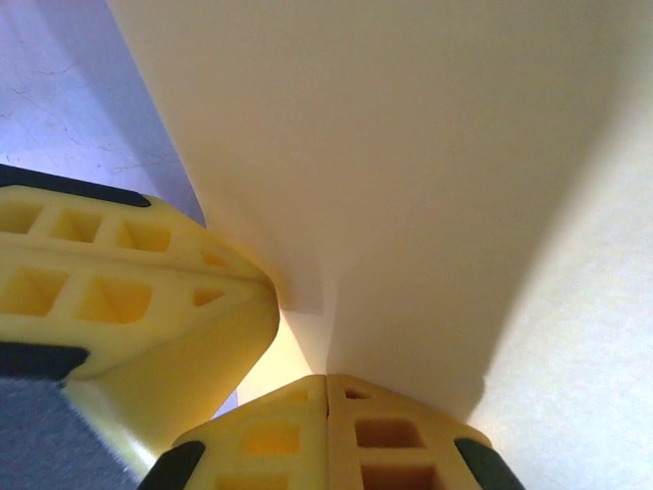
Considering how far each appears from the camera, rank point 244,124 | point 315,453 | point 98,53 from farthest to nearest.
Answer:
point 98,53 > point 244,124 > point 315,453

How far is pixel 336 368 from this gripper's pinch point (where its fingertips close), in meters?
0.008

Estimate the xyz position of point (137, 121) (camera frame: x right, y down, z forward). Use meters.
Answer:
(-0.052, -0.035, 0.111)

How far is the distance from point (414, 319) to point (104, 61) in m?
0.109

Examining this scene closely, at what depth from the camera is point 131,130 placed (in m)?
0.116

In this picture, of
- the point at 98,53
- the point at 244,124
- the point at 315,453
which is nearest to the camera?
the point at 315,453

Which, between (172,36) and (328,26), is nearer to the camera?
(328,26)

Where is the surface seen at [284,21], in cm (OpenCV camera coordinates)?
(-0.6, -3.7, 6.6)

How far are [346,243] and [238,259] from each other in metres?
0.025

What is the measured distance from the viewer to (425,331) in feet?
0.228

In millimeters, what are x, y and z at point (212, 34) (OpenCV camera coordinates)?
(-21, -42, 78)

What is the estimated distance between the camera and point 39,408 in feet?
0.180

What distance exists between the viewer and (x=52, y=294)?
0.067 metres

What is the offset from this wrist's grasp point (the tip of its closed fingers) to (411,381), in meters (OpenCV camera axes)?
(0.016, -0.009, -0.017)

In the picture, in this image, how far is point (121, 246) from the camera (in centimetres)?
7.9

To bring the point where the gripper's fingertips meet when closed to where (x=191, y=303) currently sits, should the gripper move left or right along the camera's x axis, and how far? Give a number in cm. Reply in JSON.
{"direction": "left", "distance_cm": 2.4}

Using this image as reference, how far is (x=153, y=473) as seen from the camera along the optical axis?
5.7 centimetres

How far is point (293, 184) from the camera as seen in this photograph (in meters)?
0.078

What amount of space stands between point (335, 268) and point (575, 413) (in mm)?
45

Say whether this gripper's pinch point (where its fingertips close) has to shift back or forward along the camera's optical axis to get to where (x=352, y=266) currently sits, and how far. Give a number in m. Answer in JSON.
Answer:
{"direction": "back", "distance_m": 0.017}

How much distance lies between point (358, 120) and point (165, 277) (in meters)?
0.044

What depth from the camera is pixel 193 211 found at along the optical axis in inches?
4.27

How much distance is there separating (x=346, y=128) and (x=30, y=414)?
0.205ft

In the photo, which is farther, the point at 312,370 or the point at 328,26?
the point at 312,370

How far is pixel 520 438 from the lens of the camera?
0.210ft

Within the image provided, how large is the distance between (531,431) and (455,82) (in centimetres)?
5.4
